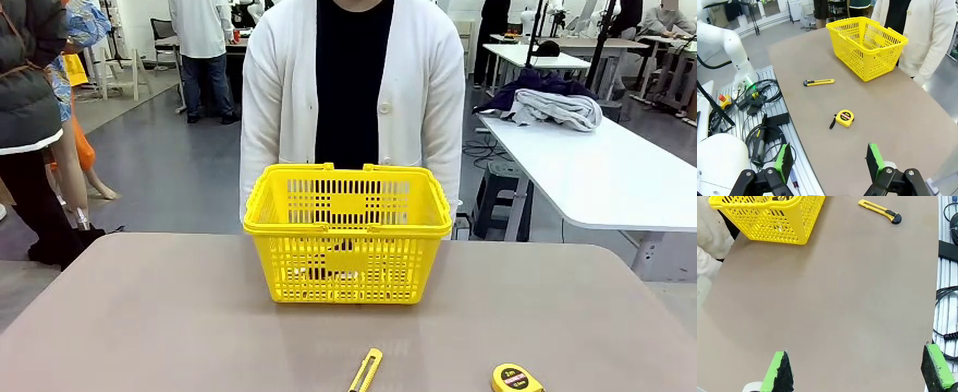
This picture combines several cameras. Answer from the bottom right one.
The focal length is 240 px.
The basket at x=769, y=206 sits 0.477 meters from the camera.
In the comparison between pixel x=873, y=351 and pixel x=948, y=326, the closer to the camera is pixel x=873, y=351.
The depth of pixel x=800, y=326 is 0.547 meters.
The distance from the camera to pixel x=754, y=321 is 0.573 meters.
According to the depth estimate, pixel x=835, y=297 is 0.565 meters from the camera.
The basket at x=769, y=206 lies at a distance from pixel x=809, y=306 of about 0.244 meters.
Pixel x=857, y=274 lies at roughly 0.581 meters from the camera.
